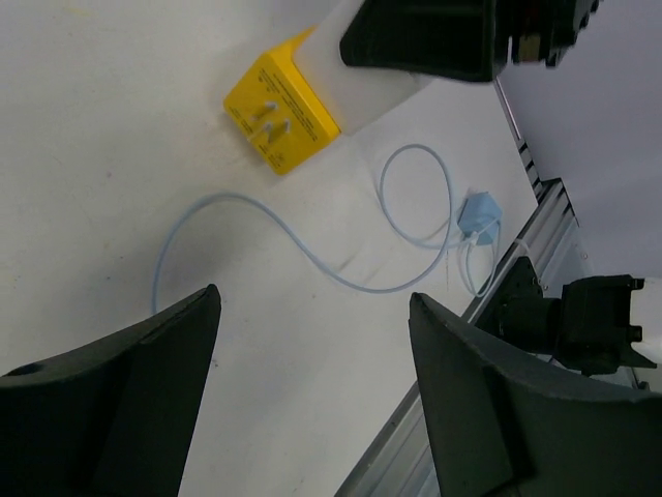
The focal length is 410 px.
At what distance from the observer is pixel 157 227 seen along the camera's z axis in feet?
0.824

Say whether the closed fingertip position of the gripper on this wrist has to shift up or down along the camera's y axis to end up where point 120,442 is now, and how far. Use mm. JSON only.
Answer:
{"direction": "down", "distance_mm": 21}

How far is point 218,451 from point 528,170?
1.882 feet

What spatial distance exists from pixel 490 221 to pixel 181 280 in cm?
33.3

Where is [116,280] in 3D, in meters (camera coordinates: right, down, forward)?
(-0.124, 0.017, 0.234)

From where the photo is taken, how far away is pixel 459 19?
149mm

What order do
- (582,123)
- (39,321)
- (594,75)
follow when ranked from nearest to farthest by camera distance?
(39,321) → (594,75) → (582,123)

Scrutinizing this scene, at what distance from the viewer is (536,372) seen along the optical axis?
7.7 centimetres

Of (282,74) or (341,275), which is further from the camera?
(341,275)

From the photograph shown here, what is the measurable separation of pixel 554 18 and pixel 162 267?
23.0 cm

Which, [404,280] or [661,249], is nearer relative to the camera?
[404,280]

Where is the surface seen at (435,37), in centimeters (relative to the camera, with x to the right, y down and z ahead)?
(4.2, -8.4, 15.8)

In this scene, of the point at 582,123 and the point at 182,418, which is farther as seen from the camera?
the point at 582,123

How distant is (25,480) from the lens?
6.0cm

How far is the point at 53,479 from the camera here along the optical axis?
65mm

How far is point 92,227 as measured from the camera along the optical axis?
22.8 cm

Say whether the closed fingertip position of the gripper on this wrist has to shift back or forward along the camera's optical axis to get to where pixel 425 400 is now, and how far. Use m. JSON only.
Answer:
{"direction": "back", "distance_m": 0.026}

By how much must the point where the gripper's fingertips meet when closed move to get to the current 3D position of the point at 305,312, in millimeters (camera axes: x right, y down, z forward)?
(-13, 30, 166)

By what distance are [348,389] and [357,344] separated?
38 millimetres

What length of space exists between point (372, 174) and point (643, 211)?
1.539 ft

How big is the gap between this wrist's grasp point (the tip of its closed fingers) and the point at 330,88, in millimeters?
124

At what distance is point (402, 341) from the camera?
15.01 inches

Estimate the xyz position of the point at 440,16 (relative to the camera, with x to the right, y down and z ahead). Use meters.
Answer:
(0.042, -0.090, 0.153)

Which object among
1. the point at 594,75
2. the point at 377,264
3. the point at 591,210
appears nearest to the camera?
the point at 377,264

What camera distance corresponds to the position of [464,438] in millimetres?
89

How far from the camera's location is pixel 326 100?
22.3 cm

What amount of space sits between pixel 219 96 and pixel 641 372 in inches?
36.25
